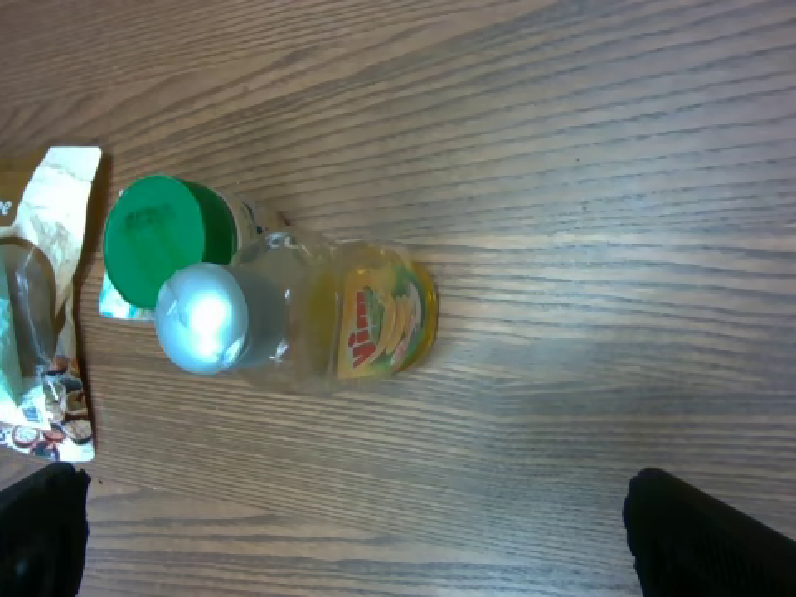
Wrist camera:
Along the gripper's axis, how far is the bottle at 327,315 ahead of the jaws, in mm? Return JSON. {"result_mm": 87}
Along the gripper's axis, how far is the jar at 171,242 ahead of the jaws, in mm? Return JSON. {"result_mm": 167}
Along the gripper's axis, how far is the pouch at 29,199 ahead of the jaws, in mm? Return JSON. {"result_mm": 282}
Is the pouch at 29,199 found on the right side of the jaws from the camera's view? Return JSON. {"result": false}
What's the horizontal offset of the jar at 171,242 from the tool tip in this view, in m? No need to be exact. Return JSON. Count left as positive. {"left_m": 0.09}
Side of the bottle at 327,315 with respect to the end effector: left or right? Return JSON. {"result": "left"}
